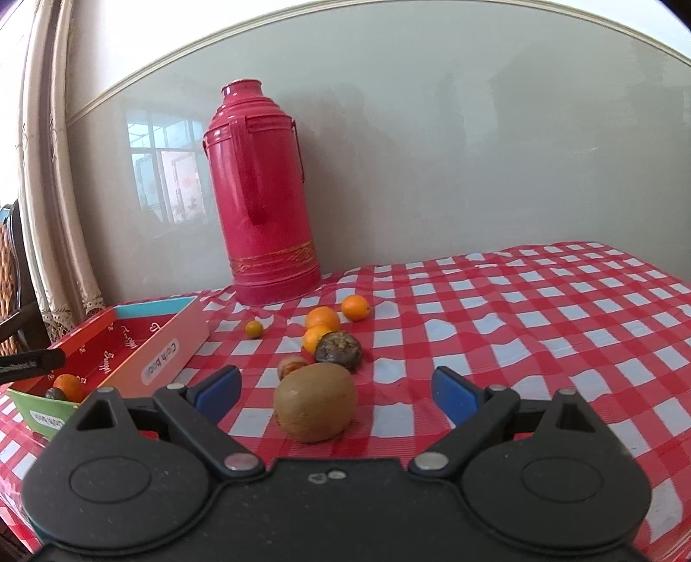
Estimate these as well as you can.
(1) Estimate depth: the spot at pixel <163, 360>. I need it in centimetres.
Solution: Roughly 29.4 centimetres from the viewpoint.
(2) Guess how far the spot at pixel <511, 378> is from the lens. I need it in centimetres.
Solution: 22.4 centimetres.
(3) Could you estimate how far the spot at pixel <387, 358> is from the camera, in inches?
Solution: Roughly 11.7 inches from the viewpoint.
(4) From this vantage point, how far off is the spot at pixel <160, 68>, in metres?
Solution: That's 0.512 metres.
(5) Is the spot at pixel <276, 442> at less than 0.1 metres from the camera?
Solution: nope
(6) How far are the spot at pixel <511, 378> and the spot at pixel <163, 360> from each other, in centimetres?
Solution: Roughly 32.7 centimetres in a straight line.
